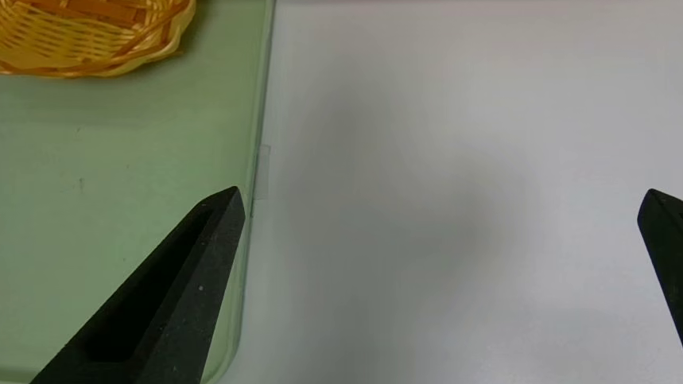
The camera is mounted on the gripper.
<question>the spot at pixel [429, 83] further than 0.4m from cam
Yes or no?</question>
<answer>No.</answer>
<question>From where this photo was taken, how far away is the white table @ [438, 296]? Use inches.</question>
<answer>10.1in.</answer>
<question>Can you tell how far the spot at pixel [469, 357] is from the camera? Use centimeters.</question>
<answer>24.5cm.</answer>
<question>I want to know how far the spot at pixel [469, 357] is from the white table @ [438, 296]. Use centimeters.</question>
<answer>3.3cm.</answer>
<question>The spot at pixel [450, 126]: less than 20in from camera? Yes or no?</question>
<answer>Yes.</answer>
